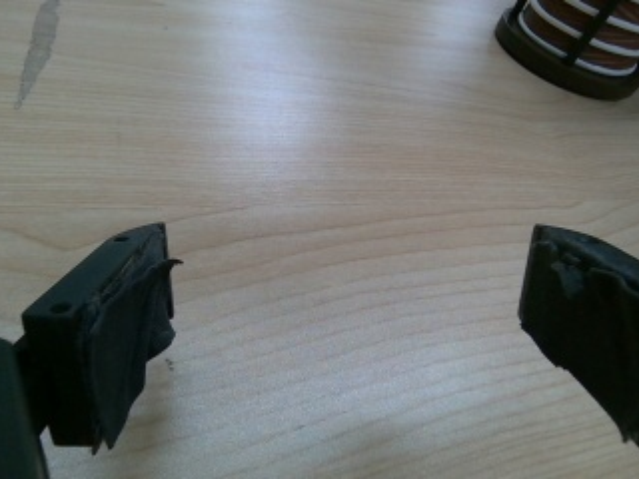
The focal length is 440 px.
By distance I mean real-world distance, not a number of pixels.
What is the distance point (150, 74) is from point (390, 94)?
120 millimetres

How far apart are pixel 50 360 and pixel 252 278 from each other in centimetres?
7.8

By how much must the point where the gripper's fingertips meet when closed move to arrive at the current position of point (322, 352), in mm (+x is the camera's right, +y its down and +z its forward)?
(-5, 26, 14)

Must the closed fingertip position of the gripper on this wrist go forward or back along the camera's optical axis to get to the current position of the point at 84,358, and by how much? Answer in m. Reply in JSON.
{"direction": "back", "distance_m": 0.052}

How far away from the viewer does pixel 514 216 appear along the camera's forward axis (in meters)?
0.192

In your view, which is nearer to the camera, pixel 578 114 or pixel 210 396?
pixel 210 396

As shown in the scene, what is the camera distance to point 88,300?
0.064m

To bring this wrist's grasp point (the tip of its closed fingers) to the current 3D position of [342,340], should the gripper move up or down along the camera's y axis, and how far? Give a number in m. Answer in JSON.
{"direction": "down", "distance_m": 0.023}

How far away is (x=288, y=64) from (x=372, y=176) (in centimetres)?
8.5

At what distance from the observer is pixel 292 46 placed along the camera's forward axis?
0.237 m

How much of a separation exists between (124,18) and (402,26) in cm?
17.4

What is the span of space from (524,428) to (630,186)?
0.169 meters

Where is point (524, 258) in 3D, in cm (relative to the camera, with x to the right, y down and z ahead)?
(8.2, 0.8, 17.6)

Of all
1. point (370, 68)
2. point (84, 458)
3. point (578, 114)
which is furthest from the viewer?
point (578, 114)

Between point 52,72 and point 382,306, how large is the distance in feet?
0.533

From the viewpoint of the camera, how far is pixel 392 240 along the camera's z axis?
16.4 centimetres

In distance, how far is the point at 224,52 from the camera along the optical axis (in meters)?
0.216

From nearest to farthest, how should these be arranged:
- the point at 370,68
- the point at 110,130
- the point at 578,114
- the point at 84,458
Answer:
the point at 84,458 → the point at 110,130 → the point at 370,68 → the point at 578,114

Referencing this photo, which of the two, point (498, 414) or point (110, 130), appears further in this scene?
point (110, 130)

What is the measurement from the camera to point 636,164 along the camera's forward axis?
0.821ft

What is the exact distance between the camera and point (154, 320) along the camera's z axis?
8.8 cm

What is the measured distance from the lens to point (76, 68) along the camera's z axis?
0.180 m

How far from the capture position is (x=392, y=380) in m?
0.128

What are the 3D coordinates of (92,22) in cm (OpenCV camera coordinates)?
(-11.0, -10.5, 20.4)

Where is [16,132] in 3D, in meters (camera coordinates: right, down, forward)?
(-0.108, -0.038, 0.150)

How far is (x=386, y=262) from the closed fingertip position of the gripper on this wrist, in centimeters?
4.6
